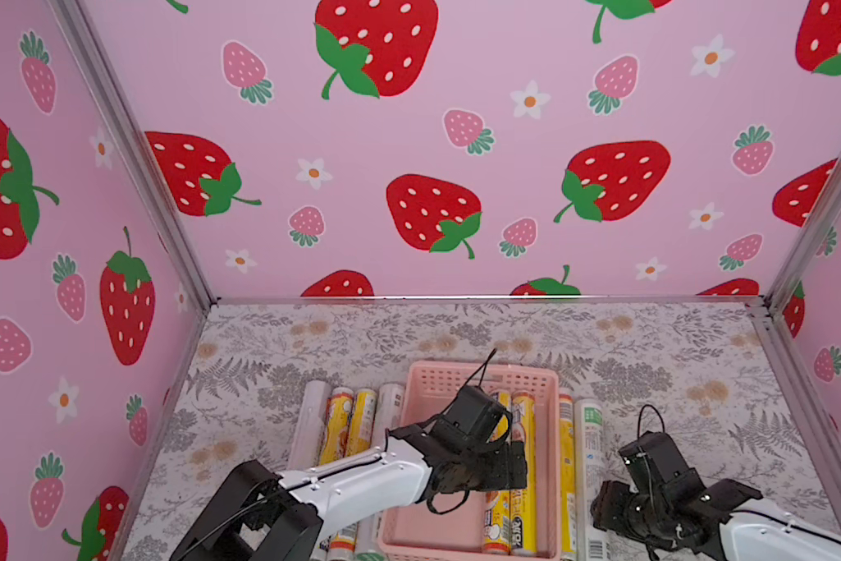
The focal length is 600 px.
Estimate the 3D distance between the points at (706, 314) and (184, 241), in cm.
103.8
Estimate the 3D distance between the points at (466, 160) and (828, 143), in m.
0.613
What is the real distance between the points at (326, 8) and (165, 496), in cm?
78.0
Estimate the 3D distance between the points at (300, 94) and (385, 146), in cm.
15.4
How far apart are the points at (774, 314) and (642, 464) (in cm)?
74.9
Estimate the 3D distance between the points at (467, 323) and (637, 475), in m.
0.566
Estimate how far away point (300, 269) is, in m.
1.209
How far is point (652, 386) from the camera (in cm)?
109.8
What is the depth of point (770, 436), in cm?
103.7
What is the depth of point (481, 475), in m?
0.795
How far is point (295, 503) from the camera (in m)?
0.502
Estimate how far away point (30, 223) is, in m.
0.772
